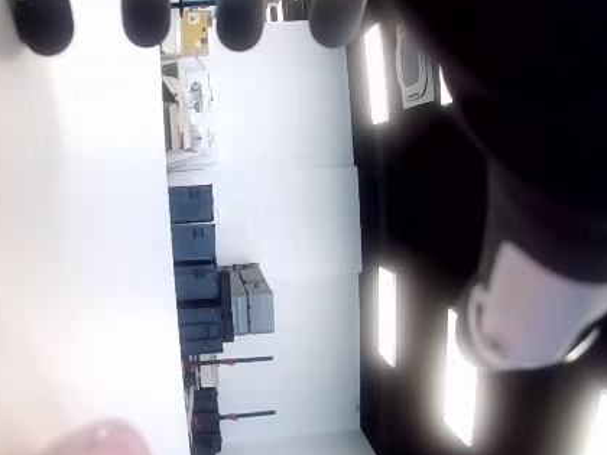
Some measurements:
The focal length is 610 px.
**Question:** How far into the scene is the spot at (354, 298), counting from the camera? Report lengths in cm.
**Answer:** 344 cm

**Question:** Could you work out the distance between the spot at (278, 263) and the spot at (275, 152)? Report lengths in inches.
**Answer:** 24 in

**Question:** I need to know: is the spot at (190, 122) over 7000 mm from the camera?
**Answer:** no

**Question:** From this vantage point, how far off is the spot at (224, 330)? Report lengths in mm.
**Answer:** 3105 mm

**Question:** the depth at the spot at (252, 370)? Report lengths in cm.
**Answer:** 348 cm

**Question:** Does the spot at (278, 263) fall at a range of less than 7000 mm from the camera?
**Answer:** yes

